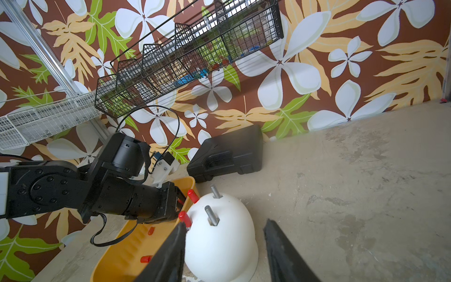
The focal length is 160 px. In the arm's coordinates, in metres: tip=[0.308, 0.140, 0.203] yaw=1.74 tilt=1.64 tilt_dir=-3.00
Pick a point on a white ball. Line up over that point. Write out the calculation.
White ball: pixel (221, 250)
Spot straight below the gripper: below the picture
Gap right in the picture ≈ -0.050 m
Gap up in the picture ≈ 0.070 m
Picture right, in the arm's axes = (cos(yaw), sin(yaw)) = (cos(1.74), sin(1.74)) = (-0.168, 0.986)
Picture up, in the arm's axes = (-sin(yaw), cos(yaw)) = (-0.986, -0.168)
Move = gap right * picture right + gap up * picture up = -0.050 * (-0.168, 0.986) + 0.070 * (-0.986, -0.168) = (-0.061, -0.061) m
Goal = tip + move = (0.308, 0.140) + (-0.061, -0.061) = (0.247, 0.079) m
Distance to move = sqrt((-0.061)^2 + (-0.061)^2) = 0.086 m
Lined up before moving (within 0.02 m)? 0.086 >= 0.02, so no
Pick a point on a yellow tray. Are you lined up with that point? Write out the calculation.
Yellow tray: pixel (119, 265)
Spot straight below the gripper: below the picture
Gap right in the picture ≈ -0.308 m
Gap up in the picture ≈ 0.143 m
Picture right, in the arm's axes = (cos(yaw), sin(yaw)) = (cos(1.74), sin(1.74)) = (-0.168, 0.986)
Picture up, in the arm's axes = (-sin(yaw), cos(yaw)) = (-0.986, -0.168)
Move = gap right * picture right + gap up * picture up = -0.308 * (-0.168, 0.986) + 0.143 * (-0.986, -0.168) = (-0.089, -0.328) m
Goal = tip + move = (0.308, 0.140) + (-0.089, -0.328) = (0.219, -0.188) m
Distance to move = sqrt((-0.089)^2 + (-0.328)^2) = 0.340 m
Lined up (within 0.02 m)? 0.340 >= 0.02, so no
